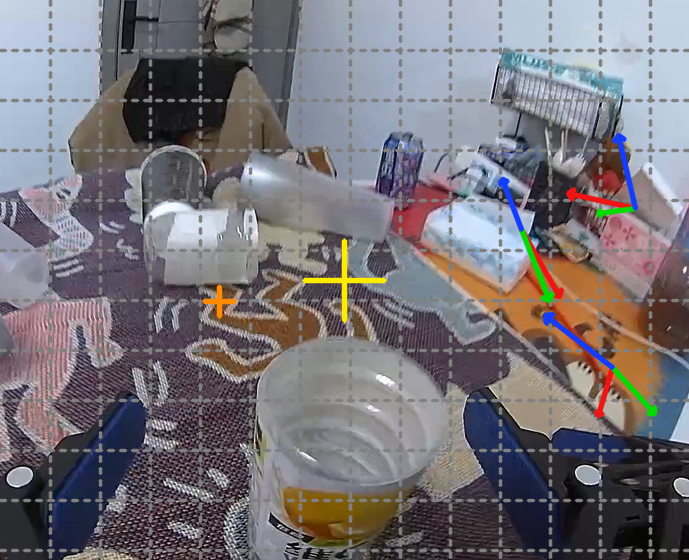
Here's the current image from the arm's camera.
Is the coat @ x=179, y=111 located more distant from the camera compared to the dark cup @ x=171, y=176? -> yes
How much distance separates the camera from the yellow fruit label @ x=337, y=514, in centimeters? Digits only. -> 11.5
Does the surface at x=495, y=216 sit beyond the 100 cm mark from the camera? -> no
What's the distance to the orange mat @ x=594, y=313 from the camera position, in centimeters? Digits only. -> 48.9
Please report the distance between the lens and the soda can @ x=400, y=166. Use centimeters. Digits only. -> 60.1
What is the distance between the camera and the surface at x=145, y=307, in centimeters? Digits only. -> 32.7
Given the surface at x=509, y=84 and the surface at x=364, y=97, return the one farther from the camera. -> surface at x=364, y=97
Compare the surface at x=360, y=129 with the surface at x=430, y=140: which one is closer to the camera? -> surface at x=430, y=140
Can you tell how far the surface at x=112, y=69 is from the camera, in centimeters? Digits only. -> 127.8
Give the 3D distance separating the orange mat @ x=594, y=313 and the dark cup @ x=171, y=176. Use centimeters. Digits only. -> 58.2
